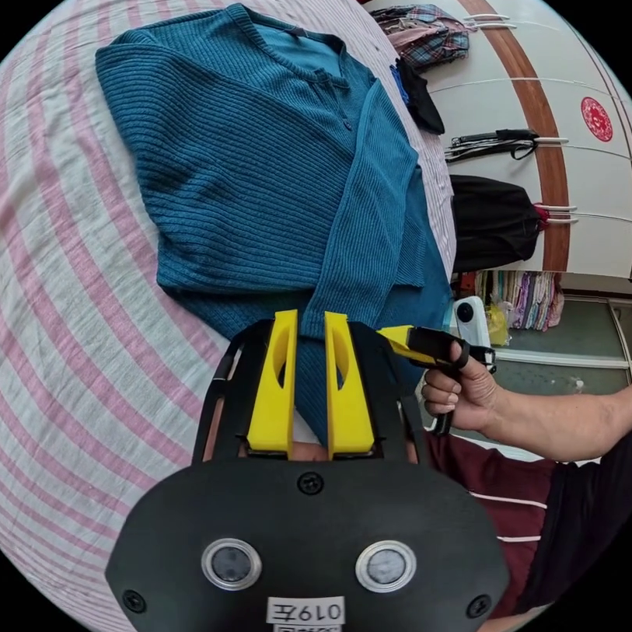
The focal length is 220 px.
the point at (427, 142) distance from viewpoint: 57 centimeters
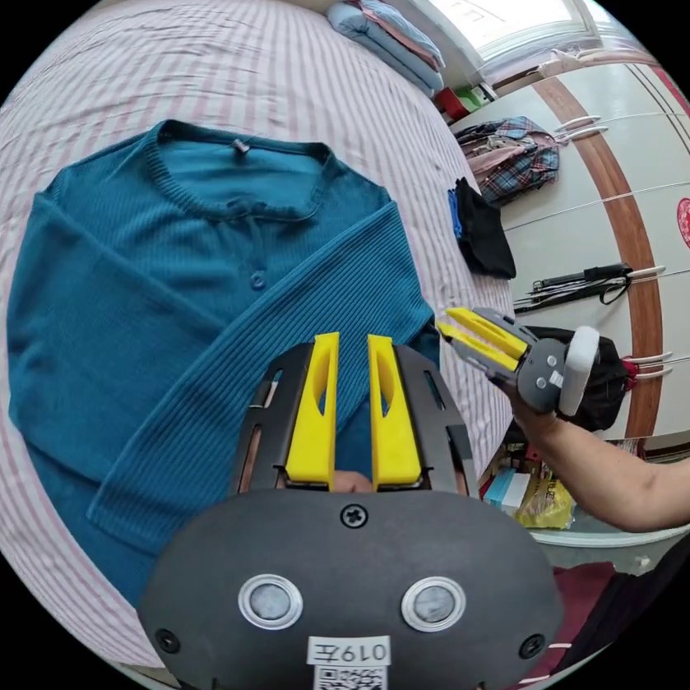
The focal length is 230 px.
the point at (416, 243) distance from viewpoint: 40 centimeters
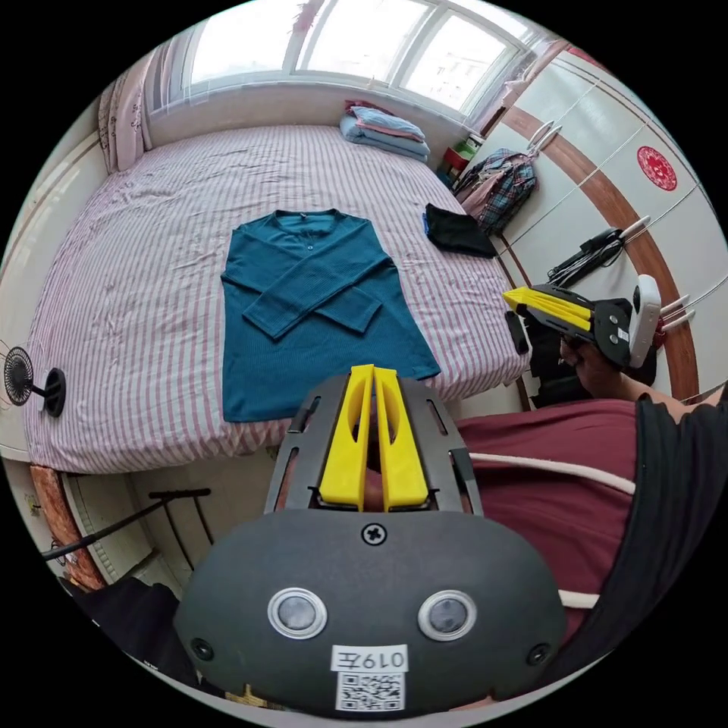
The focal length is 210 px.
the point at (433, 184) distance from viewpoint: 101 centimeters
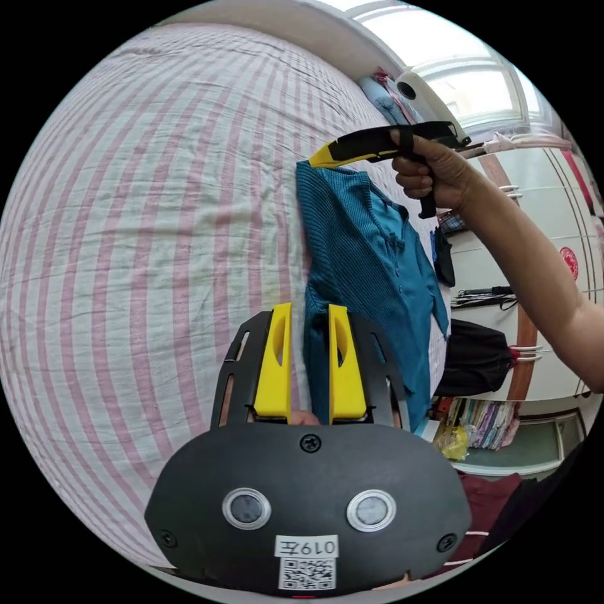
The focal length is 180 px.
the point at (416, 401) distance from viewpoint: 45 centimeters
